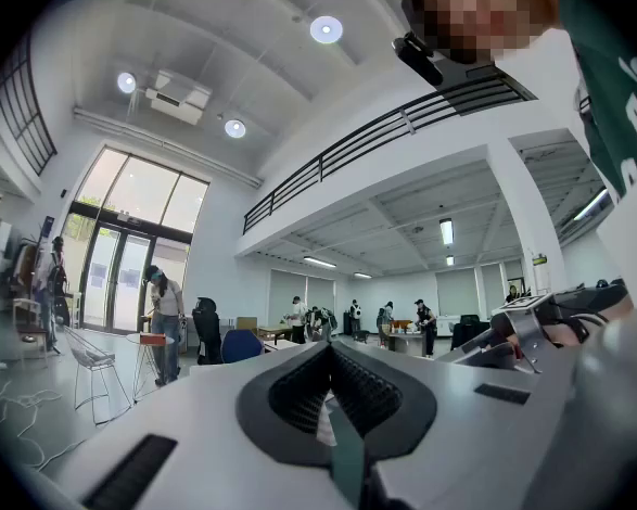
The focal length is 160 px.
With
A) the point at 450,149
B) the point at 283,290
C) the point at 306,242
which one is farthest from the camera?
the point at 283,290

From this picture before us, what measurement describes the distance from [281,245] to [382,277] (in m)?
4.04

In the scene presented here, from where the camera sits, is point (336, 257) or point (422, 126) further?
point (336, 257)

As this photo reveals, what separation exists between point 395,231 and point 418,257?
2097mm

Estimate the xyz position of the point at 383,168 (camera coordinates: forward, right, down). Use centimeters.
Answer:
(156.0, 68.0, -92.6)

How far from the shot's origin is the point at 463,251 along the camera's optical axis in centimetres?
390.3

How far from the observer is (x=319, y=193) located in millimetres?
2197

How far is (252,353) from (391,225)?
2573mm

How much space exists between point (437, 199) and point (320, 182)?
5.656 ft

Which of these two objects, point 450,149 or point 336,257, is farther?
point 336,257

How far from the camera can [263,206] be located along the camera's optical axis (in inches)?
152.60

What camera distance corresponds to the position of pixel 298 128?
11.310ft

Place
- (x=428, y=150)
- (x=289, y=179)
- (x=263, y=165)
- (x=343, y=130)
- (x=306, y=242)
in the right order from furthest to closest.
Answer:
(x=263, y=165) > (x=306, y=242) > (x=289, y=179) > (x=343, y=130) > (x=428, y=150)

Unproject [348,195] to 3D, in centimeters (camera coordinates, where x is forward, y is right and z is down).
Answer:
(181.9, 34.6, -68.7)

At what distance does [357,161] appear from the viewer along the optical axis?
1.84 metres

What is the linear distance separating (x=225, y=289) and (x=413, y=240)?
478.4 centimetres

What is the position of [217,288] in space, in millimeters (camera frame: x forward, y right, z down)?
(3709, -2527, 805)

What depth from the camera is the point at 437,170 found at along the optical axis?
1284 mm

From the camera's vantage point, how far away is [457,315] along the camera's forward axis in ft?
14.38

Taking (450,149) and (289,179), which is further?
(289,179)

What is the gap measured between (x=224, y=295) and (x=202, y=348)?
2581mm

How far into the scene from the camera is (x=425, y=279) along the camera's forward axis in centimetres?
514.6

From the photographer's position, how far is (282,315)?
16.253 ft
